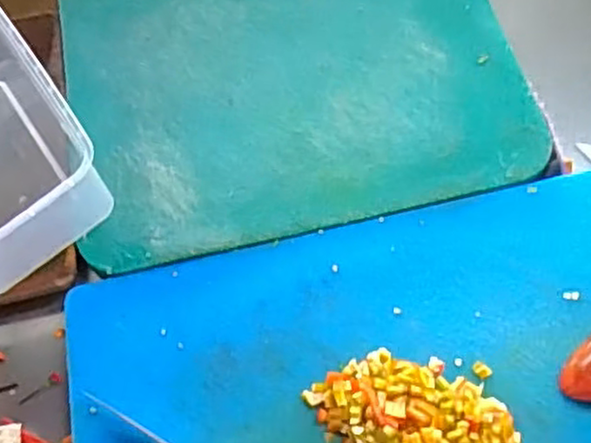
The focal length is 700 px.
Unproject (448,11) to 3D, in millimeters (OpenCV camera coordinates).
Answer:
(138, -188, 626)

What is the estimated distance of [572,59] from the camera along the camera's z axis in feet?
2.055

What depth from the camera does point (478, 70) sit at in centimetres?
59.4

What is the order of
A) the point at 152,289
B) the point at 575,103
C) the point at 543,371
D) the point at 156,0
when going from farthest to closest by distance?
the point at 156,0, the point at 575,103, the point at 152,289, the point at 543,371

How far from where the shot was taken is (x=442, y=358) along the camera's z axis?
496 millimetres

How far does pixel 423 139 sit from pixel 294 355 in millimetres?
206

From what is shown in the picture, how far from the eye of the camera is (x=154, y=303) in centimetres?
53.6

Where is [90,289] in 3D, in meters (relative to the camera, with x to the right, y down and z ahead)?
(-0.160, 0.053, 0.542)

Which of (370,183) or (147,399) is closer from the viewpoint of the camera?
(147,399)

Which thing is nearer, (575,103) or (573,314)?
(573,314)

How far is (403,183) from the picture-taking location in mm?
557

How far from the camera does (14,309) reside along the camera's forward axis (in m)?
0.564

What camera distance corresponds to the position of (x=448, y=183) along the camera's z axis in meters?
0.553

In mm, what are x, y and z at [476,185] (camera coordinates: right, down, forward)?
(143, -28, 552)

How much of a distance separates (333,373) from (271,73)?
279 mm

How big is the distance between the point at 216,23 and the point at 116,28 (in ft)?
0.314

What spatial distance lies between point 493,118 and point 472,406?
23.8cm

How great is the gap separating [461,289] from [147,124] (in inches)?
11.80

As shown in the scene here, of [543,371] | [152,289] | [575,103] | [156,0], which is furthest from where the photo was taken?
[156,0]

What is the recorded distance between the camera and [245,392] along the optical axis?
0.498 m

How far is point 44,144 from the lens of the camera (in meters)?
0.604

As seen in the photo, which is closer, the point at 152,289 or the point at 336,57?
the point at 152,289

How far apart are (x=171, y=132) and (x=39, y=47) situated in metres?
0.181
